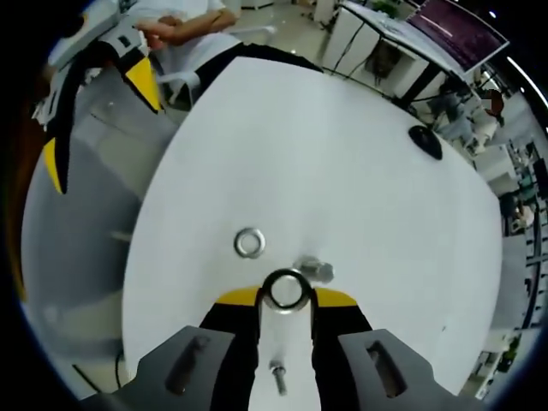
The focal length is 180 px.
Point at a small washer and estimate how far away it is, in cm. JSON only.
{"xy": [253, 254], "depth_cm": 20.4}
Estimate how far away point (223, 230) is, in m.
0.207
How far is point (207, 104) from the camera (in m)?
0.253
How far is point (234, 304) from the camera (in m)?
0.081
